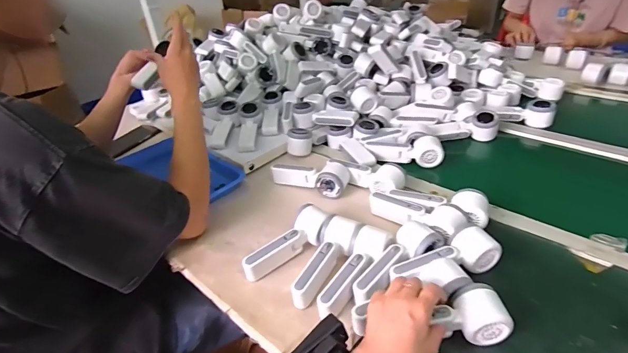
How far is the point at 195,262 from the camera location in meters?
0.631

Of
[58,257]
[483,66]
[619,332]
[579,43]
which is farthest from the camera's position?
[579,43]

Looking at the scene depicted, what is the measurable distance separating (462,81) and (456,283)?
2.399 ft

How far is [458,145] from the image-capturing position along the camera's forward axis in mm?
905

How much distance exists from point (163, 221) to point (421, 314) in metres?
0.397

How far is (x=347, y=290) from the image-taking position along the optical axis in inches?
20.24

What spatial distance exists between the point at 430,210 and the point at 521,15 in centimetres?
142.8

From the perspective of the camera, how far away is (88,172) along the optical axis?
489mm

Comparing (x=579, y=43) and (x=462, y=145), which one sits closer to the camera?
(x=462, y=145)

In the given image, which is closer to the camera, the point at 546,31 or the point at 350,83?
the point at 350,83

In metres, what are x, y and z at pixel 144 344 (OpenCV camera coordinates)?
(-0.314, 0.313, 0.682)

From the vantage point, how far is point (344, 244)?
57.8 cm

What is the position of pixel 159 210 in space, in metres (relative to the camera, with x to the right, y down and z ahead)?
(-0.236, 0.052, 0.560)

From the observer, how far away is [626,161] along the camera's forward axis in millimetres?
838

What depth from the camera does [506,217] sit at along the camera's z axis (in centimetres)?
65.7

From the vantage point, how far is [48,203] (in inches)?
18.87

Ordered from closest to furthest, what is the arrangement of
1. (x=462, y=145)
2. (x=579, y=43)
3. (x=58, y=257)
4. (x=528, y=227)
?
1. (x=58, y=257)
2. (x=528, y=227)
3. (x=462, y=145)
4. (x=579, y=43)

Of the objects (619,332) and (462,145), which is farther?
(462,145)

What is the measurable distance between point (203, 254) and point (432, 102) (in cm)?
65.8

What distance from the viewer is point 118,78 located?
834 millimetres

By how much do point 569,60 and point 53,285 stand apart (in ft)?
5.155

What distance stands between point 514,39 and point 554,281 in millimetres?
1216

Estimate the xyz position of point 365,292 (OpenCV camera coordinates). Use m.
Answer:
(0.070, 0.157, 0.499)
